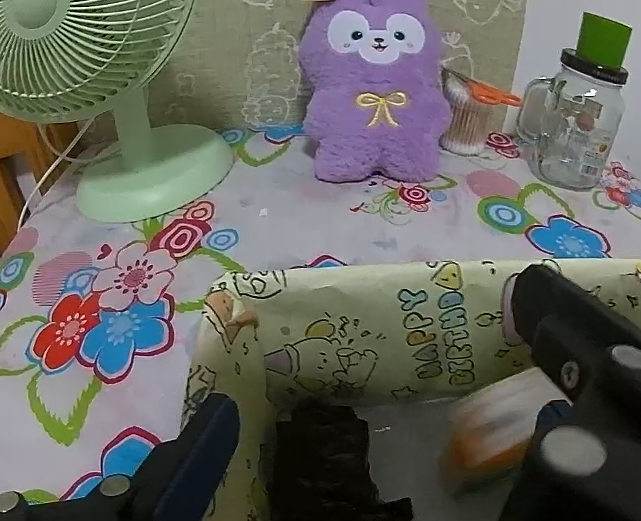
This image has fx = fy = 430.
1. Pick the nearer of point 337,5 and point 486,370.
a) point 486,370
b) point 337,5
a)
2. Pick the nearer of point 550,170 and point 467,513.
a) point 467,513
b) point 550,170
a)
3. Pick the nearer of point 281,323 and point 237,31.
a) point 237,31
b) point 281,323
b)
4. Estimate how far from the lens point 148,380 is.
a) 13.2 cm
b) 23.8 cm
c) 7.3 cm
d) 4.1 cm
b)
5. What is the direct line distance between point 486,370 and point 467,513?
a) 7.1 cm
b) 29.2 cm
c) 14.4 cm
d) 3.5 cm
a)
6. Length of the straight line joining point 237,31 and point 337,5?
a) 8.5 cm
b) 13.0 cm
b)
7. How far is point 550,170 away from point 148,380?
a) 41.3 cm
b) 69.5 cm
a)
